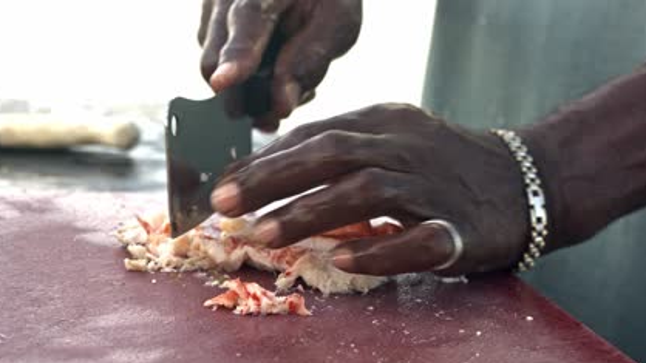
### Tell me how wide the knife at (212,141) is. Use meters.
about 0.048 m

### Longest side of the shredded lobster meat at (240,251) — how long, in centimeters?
about 15.8 cm

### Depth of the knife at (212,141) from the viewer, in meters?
about 0.839 m

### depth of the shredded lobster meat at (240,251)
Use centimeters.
about 83.6 cm

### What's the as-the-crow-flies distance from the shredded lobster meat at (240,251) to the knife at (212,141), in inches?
about 2.6 in

